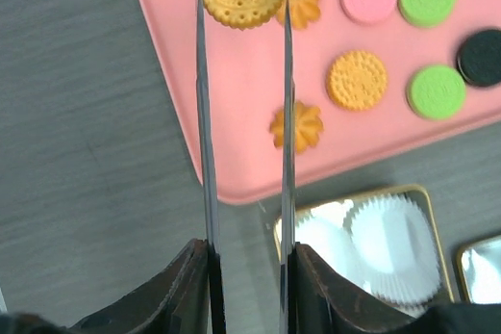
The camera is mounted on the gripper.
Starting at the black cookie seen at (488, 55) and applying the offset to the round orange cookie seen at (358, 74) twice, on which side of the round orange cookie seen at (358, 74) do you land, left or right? Left
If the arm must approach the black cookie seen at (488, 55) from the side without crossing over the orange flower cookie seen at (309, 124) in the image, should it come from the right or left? Right
